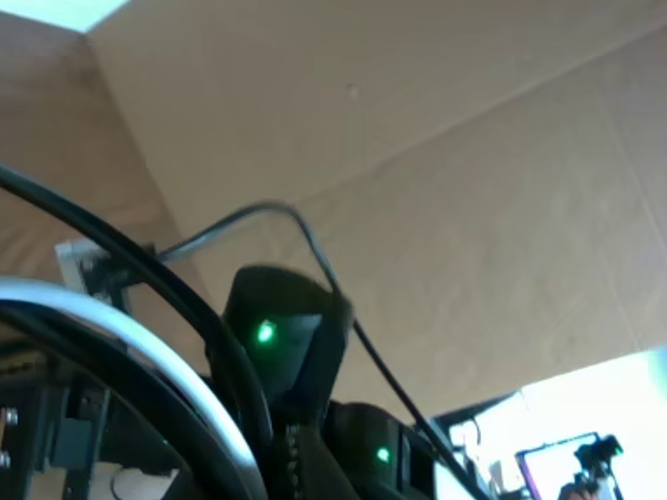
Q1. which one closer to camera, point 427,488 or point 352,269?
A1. Point 427,488

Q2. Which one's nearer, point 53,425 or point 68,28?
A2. Point 53,425

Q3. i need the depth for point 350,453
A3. 323 mm

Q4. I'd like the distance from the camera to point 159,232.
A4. 891 mm

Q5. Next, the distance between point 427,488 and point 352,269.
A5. 589 mm

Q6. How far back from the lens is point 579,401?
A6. 3024 mm

